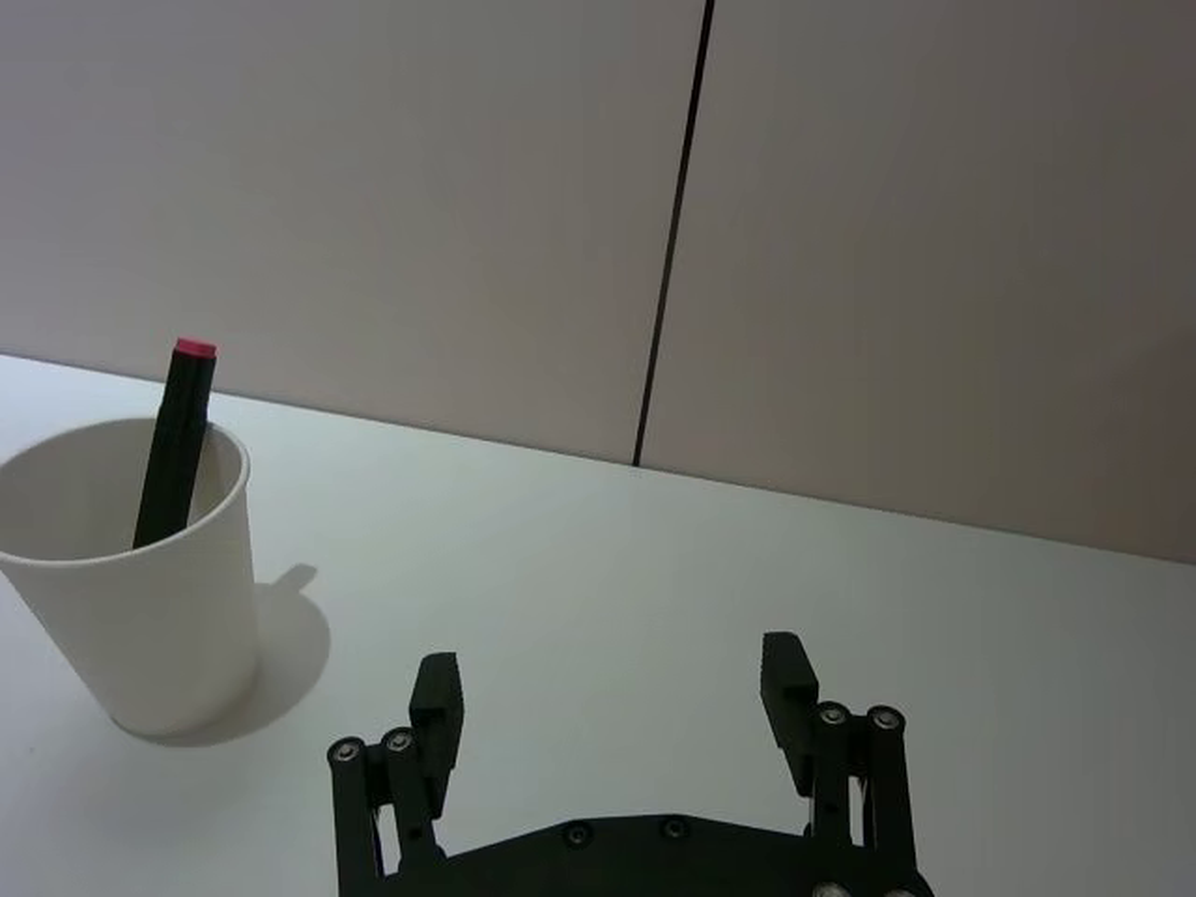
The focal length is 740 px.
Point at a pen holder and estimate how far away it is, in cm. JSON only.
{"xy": [156, 625], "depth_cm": 26.4}
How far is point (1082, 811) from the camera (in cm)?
33.3
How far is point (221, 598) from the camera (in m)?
0.284
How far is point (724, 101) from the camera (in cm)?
35.7
